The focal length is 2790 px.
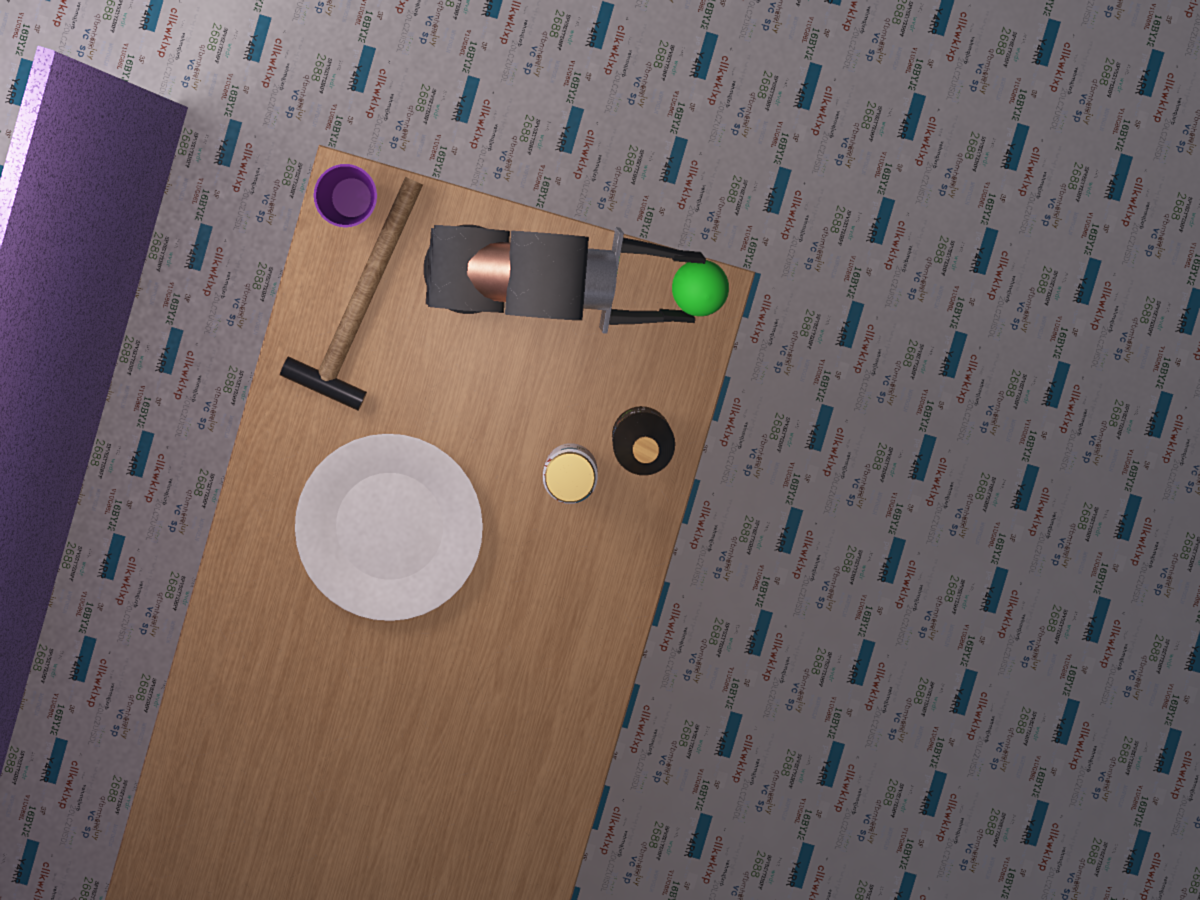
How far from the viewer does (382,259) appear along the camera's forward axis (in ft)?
11.59

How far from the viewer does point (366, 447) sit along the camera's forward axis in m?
3.56

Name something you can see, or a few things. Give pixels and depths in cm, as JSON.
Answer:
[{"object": "plate", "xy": [388, 527], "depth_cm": 357.5}, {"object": "jar", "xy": [570, 473], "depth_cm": 343.1}]

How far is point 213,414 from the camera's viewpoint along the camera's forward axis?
164.70 inches

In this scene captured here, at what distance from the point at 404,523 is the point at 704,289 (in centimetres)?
58.8

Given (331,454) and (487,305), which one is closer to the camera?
(487,305)

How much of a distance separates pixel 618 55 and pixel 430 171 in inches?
12.95

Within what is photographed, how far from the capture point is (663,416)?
354.6 centimetres

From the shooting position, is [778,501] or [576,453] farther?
[778,501]

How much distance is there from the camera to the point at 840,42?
4152 millimetres

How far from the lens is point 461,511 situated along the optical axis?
3.56 meters

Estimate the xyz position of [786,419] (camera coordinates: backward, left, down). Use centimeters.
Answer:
(-418.6, -28.0, -4.6)

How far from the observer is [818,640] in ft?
13.80

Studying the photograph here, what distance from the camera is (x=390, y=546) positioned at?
3.58 meters

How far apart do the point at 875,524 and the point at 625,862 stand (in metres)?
0.64

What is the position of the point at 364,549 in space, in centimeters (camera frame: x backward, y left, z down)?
(-357.7, 30.2, 12.8)

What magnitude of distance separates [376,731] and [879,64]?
1298 millimetres

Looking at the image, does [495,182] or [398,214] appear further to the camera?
[495,182]
